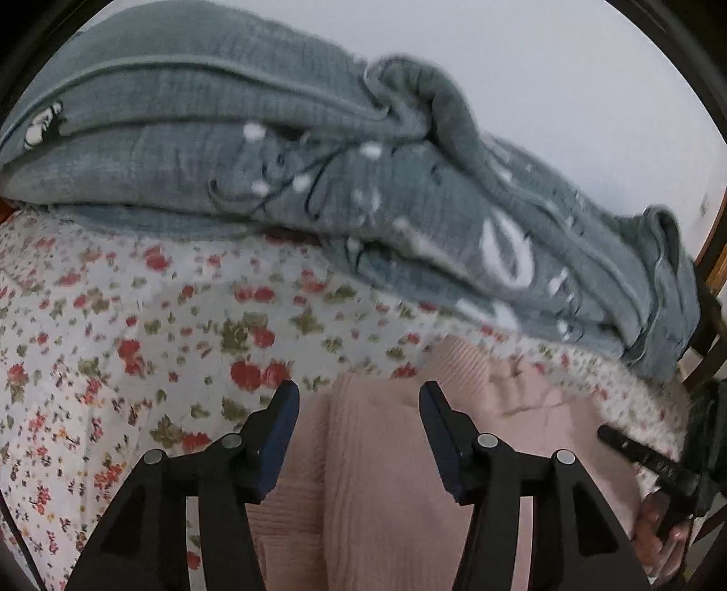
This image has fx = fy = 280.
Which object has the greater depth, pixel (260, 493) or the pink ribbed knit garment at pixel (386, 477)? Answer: the pink ribbed knit garment at pixel (386, 477)
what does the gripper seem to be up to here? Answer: it looks like it's handling or folding a pink garment.
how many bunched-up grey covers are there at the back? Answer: just one
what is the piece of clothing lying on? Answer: it's lying on a sheet with a flower print.
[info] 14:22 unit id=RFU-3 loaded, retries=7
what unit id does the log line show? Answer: RFU-3
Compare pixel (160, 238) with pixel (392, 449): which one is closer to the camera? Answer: pixel (392, 449)
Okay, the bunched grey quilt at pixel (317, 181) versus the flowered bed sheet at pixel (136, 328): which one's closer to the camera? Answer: the flowered bed sheet
